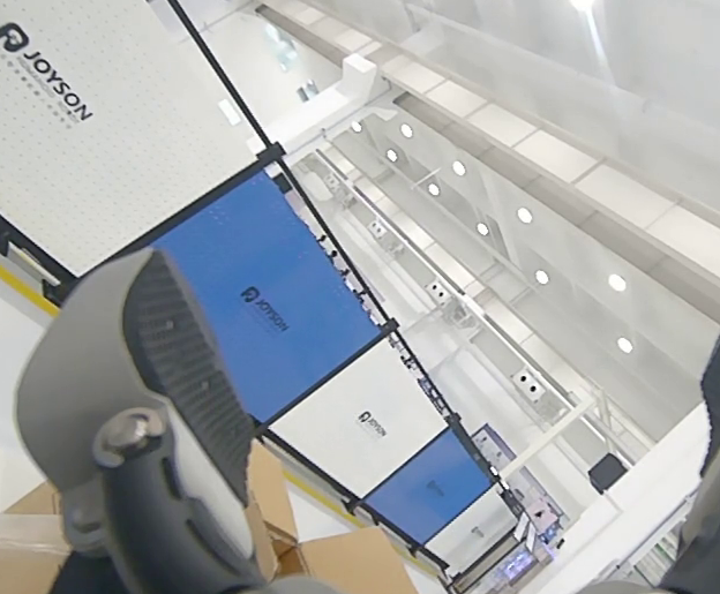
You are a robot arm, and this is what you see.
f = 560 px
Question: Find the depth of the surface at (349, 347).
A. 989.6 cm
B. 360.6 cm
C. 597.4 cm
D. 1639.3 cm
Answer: B. 360.6 cm

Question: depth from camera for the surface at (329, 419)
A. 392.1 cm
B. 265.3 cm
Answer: A. 392.1 cm

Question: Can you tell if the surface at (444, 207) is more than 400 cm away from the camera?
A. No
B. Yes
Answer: B. Yes

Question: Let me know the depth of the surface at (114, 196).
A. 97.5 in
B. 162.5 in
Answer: A. 97.5 in

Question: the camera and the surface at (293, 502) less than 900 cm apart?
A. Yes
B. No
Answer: A. Yes

